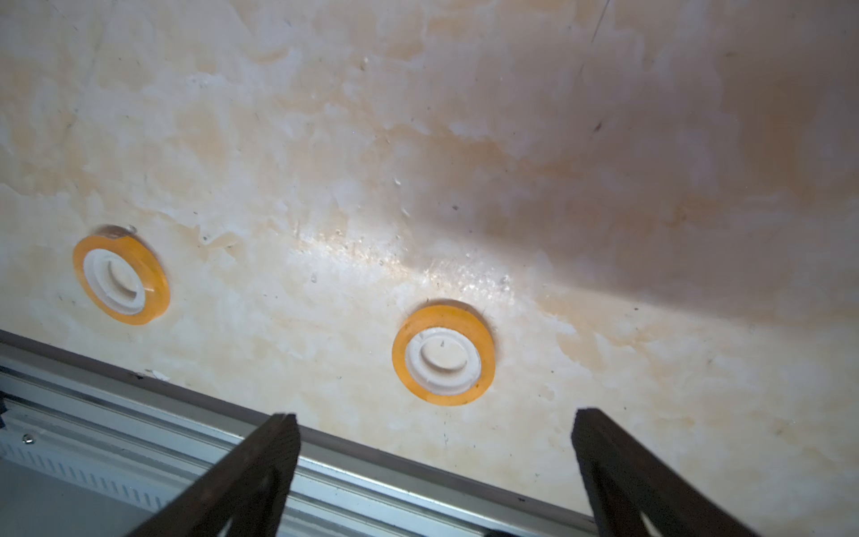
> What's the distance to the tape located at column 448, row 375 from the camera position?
16.9 centimeters
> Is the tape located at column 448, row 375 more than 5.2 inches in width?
no
